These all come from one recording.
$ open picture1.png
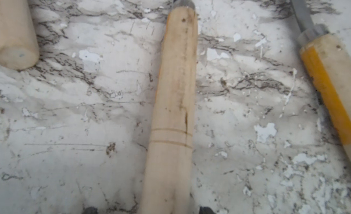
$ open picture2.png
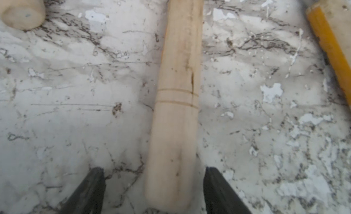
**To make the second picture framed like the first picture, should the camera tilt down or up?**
up

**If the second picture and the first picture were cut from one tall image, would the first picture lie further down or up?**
up

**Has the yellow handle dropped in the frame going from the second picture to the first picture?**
yes

